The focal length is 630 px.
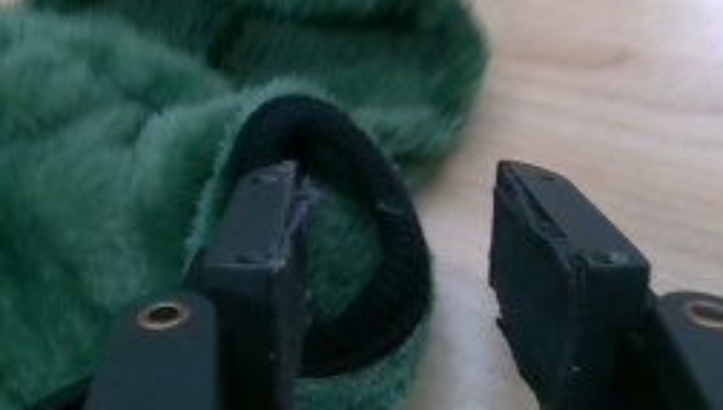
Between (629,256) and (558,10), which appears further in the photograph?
(558,10)

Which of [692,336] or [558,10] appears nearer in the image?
[692,336]

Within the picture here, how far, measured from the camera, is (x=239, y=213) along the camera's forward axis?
8.0 cm

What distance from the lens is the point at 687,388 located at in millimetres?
60

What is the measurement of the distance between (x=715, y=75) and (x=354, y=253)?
10.3cm

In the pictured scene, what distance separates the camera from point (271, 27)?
6.47 inches

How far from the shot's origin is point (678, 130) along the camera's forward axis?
0.14m

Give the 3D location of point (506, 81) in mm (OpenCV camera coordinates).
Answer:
(36, -31, 154)

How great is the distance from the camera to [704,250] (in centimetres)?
12.6

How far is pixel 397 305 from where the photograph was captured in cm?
9.2

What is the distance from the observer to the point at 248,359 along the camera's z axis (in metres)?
0.07

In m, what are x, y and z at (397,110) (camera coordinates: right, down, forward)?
(0.008, -0.021, 0.138)

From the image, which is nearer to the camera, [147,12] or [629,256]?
[629,256]

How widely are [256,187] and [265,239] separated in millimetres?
15

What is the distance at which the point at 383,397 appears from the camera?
0.09 metres

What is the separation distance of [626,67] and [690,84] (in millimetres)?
14

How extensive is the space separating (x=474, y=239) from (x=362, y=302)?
51 millimetres

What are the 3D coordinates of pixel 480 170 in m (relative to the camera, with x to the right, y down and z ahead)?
(0.027, -0.008, 0.143)

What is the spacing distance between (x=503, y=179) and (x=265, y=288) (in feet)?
0.15

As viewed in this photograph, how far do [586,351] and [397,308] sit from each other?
2.8 centimetres

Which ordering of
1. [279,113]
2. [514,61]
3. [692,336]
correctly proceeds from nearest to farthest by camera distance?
[692,336], [279,113], [514,61]

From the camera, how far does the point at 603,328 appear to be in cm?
7.3

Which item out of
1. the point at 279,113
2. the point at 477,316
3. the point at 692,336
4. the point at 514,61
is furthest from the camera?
the point at 514,61
